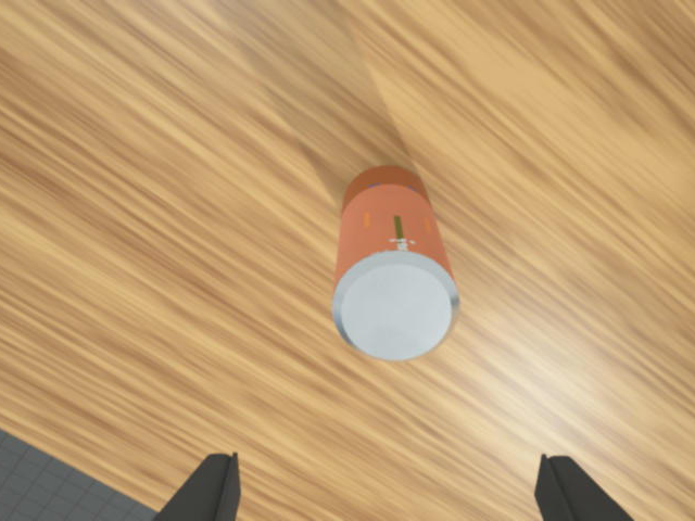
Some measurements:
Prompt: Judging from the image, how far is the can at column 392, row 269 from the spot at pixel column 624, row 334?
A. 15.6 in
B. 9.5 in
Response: B.

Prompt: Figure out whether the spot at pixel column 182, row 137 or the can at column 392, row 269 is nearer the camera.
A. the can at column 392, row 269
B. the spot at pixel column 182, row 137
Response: A.

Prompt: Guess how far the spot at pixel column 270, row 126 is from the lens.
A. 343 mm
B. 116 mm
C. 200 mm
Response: A.

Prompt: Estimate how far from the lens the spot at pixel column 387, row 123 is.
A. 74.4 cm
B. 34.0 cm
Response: B.

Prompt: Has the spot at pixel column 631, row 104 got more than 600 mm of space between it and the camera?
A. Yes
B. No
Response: B.

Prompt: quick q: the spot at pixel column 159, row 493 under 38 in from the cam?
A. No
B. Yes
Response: B.

